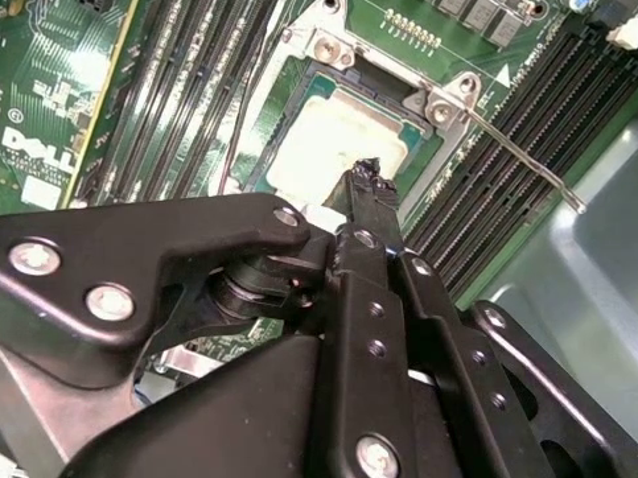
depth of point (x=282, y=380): 7.6 cm.
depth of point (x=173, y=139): 19.2 cm.
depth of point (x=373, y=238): 12.8 cm.
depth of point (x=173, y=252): 8.5 cm.
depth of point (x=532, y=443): 8.1 cm.
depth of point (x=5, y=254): 6.7 cm.
